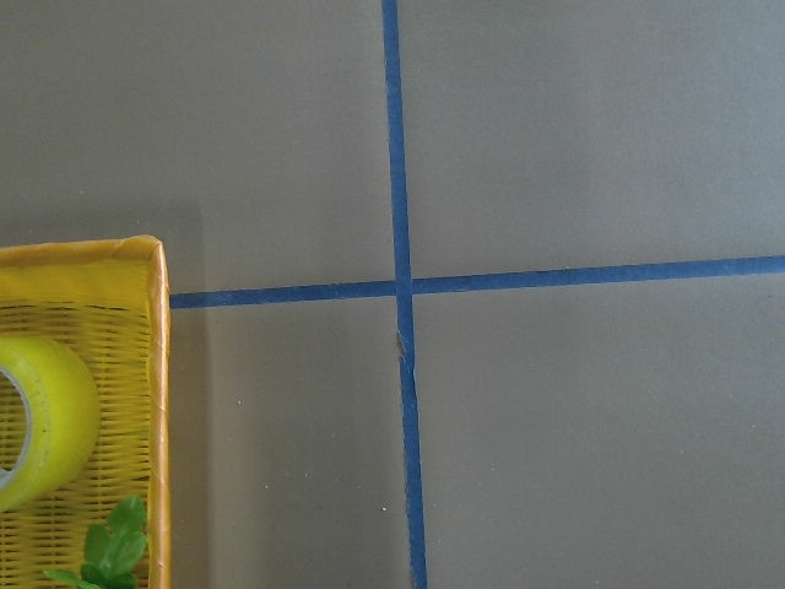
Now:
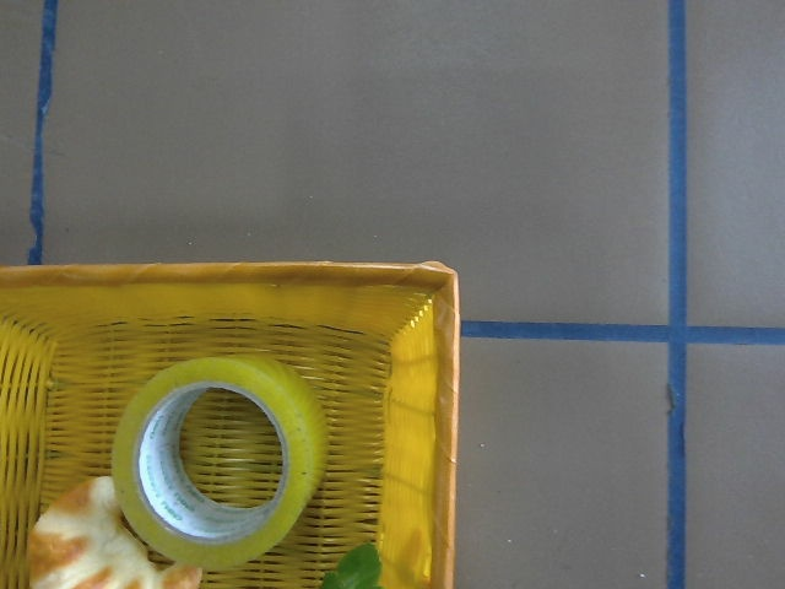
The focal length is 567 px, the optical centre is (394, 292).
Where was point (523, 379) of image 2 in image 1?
[272, 340]
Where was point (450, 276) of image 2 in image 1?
[156, 246]
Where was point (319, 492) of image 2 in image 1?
[94, 455]
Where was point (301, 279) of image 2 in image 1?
[30, 260]
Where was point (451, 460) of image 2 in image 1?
[161, 408]
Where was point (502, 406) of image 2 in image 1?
[255, 366]
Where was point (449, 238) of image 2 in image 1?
[202, 219]
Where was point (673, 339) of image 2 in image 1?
[400, 292]
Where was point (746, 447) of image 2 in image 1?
[470, 384]
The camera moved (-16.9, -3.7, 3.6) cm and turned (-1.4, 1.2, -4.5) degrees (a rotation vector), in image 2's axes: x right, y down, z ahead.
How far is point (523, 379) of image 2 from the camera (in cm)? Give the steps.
Match in image 1: (272, 340)
Lens distortion: small
With the camera's turn undone = (272, 340) rotated by (1.4, -1.2, 4.5) degrees = (257, 316)
Parallax in x = 257 − 523 = -266 px
Pixels from centre = 257 − 394 = -137 px
Depth = (focal length × move right − pixels from centre × move ahead) / parallax = (567 × (-16.9) − (-137) × 3.6) / (-266) = (-9582.3 − (-493.2)) / (-266) = -9089.1 / (-266) = 34.2 cm
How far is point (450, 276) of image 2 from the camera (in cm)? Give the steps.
Match in image 1: (156, 246)
Lens distortion: small
With the camera's turn undone = (156, 246) rotated by (1.4, -1.2, 4.5) degrees = (146, 212)
Parallax in x = 146 − 450 = -304 px
Pixels from centre = 146 − 394 = -248 px
Depth = (focal length × move right − pixels from centre × move ahead) / parallax = (567 × (-16.9) − (-248) × 3.6) / (-304) = (-9582.3 − (-892.8)) / (-304) = -8689.5 / (-304) = 28.6 cm
